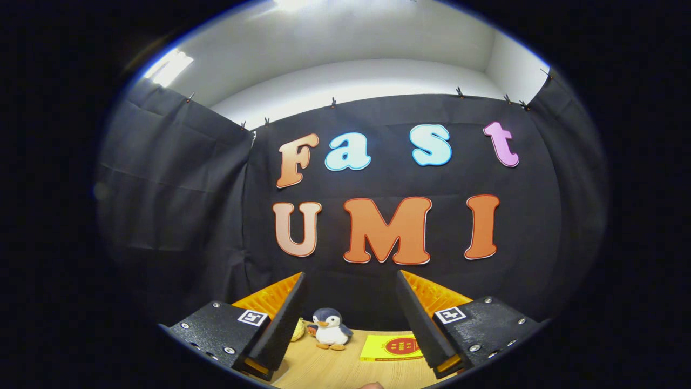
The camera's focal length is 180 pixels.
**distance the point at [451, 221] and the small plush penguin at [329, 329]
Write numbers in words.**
twenty-five inches

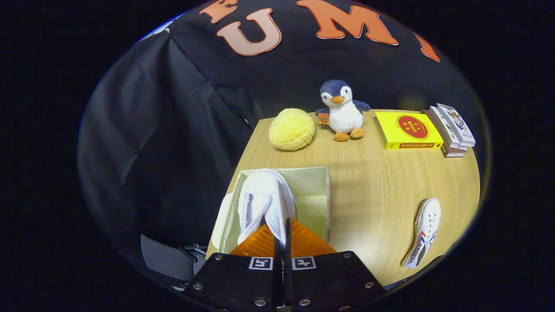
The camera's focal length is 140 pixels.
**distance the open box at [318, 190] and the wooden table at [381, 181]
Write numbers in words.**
seven inches

